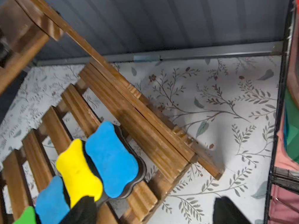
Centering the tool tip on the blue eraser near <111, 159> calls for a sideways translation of 1.8 in left.
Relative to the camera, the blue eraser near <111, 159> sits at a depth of 7.7 in.
